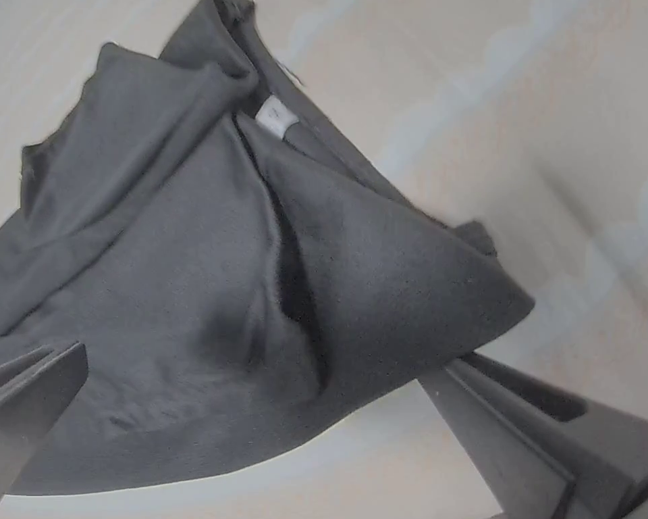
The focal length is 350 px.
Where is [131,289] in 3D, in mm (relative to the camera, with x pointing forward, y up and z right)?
(151, -18, -89)

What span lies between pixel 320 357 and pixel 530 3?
6.29 inches

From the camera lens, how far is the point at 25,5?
0.341m

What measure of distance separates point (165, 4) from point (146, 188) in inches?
6.11

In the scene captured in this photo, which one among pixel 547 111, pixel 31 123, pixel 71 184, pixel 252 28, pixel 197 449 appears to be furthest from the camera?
pixel 31 123

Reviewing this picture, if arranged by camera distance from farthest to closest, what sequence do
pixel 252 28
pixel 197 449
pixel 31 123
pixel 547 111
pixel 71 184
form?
pixel 31 123, pixel 71 184, pixel 252 28, pixel 197 449, pixel 547 111

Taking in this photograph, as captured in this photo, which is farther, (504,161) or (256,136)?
(256,136)

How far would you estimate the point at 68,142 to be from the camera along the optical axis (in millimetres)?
190

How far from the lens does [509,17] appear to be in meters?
0.117

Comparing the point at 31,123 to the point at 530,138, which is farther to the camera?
the point at 31,123

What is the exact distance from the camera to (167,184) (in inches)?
6.02

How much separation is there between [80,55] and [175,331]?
0.271 m

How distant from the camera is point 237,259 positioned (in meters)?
0.134

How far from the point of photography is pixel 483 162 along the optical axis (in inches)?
4.68

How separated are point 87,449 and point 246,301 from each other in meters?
0.126

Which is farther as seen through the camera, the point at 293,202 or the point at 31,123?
the point at 31,123

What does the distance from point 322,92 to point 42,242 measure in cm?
19.8

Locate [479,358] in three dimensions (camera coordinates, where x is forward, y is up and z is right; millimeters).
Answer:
(87, -25, 38)

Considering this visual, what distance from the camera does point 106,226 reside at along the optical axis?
0.531 feet

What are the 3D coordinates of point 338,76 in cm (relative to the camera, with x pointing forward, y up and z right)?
(14.1, 7.9, 0.9)

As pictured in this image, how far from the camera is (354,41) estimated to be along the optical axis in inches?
5.51

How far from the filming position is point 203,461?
134mm

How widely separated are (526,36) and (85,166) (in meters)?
0.244
